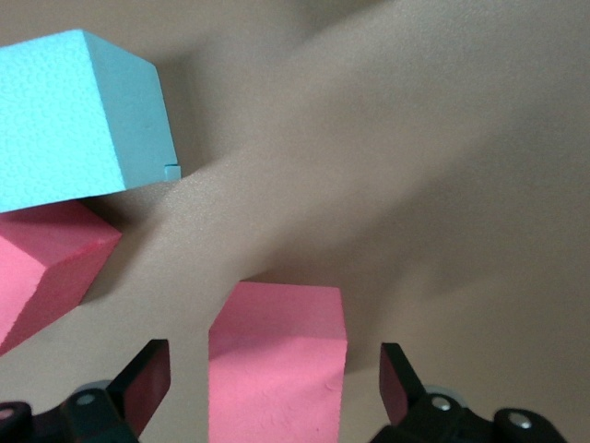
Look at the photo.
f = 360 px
Q: As the camera sees it, how much left or right, up or down, and forward or back does the pinkish-red block at (56, 246) need to travel to get to the deeper pink block at (277, 336)?
A. right 10.2 cm, up 3.7 cm, back 1.2 cm
B. left 10.2 cm, down 3.7 cm, back 1.2 cm
C. right 10.2 cm, down 3.7 cm, back 1.2 cm
D. left 10.2 cm, up 3.7 cm, back 1.2 cm
A: C
Q: To line up with the light blue block at (85, 129), should the gripper sidestep left or right?
A. right
B. left
A: B
Q: To place the deeper pink block at (277, 336) at the light blue block at (85, 129), would a person move it down or up in the picture?
A. up
B. down
A: A
